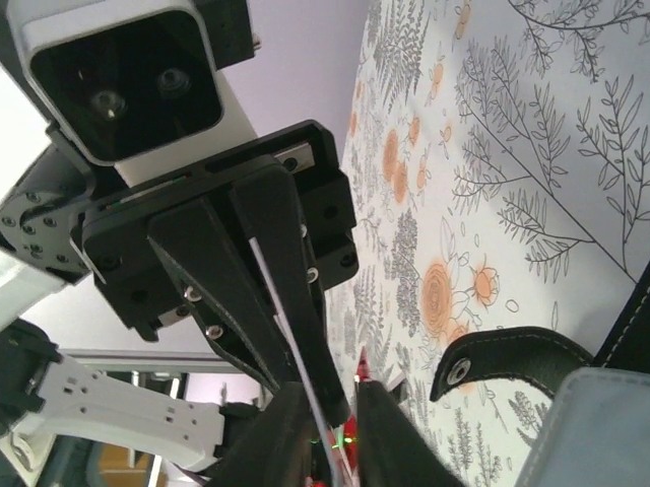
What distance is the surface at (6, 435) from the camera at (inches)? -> 15.0 inches, roughly.
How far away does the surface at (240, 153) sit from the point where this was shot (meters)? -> Depth: 0.162 meters.
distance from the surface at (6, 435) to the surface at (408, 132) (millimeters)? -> Roughly 424 millimeters.
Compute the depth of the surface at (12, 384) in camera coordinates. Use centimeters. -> That's 37.7 centimeters.
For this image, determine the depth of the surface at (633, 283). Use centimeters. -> The camera is 10.7 centimeters from the surface at (633, 283).
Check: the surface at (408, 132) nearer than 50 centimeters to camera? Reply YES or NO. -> YES
